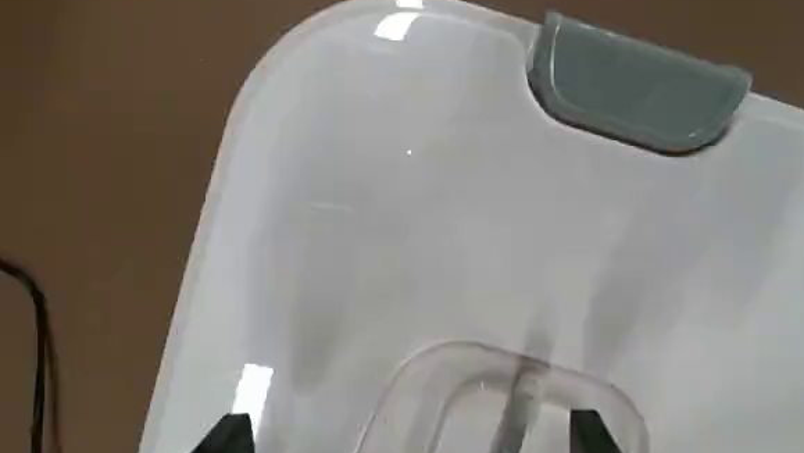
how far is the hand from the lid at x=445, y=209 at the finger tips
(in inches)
Roughly 2.5 inches
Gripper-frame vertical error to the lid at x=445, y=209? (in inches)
Up: 2.3 inches
